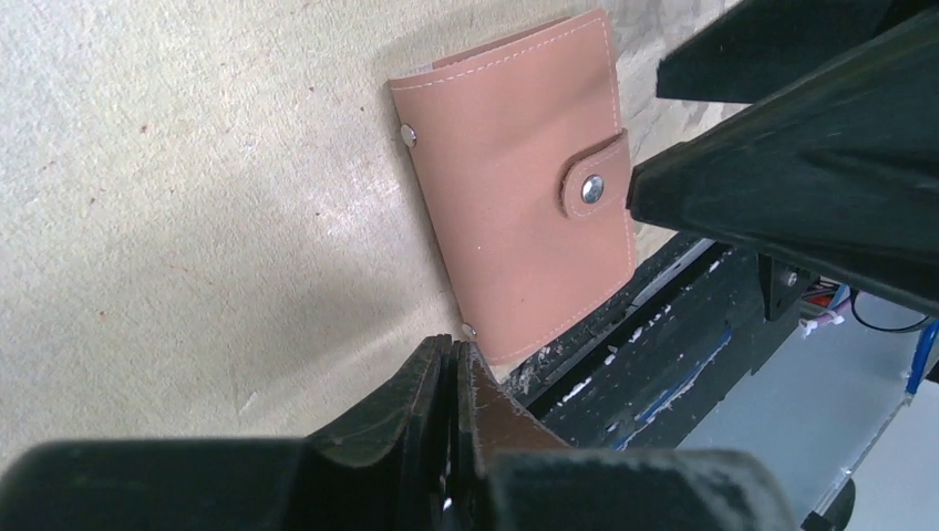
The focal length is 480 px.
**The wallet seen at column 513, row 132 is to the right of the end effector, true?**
Yes.

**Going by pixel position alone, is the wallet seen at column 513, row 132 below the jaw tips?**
No.

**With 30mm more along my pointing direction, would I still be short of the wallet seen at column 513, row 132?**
Yes.

